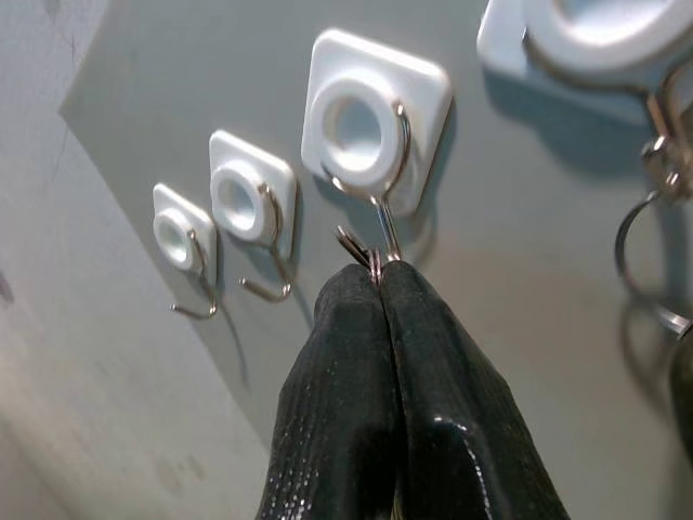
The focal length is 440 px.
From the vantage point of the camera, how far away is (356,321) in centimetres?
7.0

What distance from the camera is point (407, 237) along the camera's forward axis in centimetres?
13.5

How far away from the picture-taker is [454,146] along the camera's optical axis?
115mm

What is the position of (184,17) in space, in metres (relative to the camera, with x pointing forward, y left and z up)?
(0.154, 0.058, 0.084)

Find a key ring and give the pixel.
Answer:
(357, 247)

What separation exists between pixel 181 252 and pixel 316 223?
8.8 centimetres

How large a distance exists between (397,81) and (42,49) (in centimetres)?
22.1

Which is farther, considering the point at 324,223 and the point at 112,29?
the point at 112,29

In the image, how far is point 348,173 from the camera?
0.417 ft

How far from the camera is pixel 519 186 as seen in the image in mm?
108

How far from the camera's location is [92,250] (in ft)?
1.000

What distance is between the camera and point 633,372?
0.109 metres

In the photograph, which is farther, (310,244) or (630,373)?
(310,244)

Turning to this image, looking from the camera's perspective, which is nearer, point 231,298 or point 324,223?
point 324,223

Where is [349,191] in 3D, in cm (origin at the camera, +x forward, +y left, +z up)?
(13.5, 0.0, 2.0)

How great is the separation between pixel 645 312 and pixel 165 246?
198mm

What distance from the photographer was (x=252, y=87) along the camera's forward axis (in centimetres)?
14.8

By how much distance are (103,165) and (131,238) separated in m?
0.043
